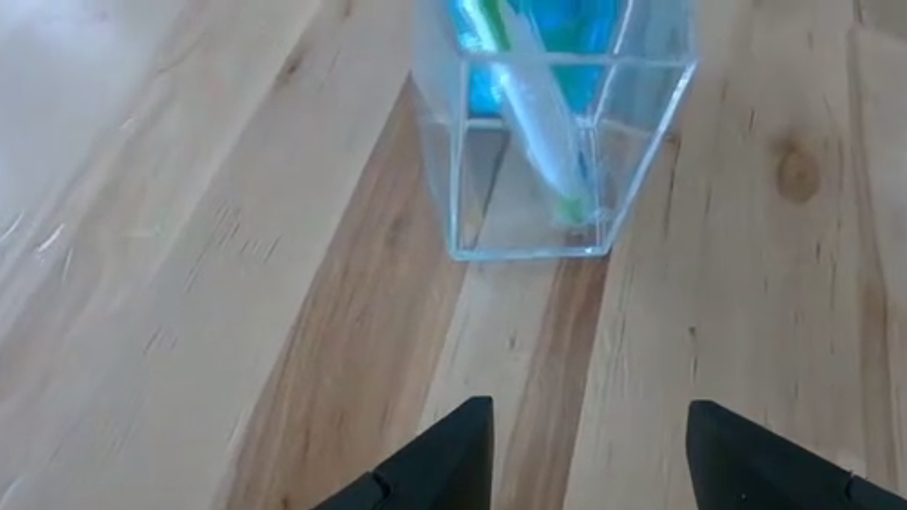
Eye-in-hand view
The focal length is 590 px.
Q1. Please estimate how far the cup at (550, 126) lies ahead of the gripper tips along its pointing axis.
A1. About 0.078 m.

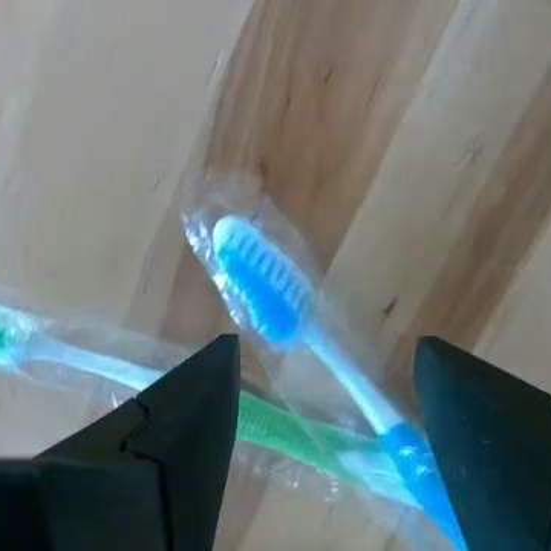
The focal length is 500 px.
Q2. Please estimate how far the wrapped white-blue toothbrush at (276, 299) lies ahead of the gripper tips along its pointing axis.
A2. About 0.019 m.

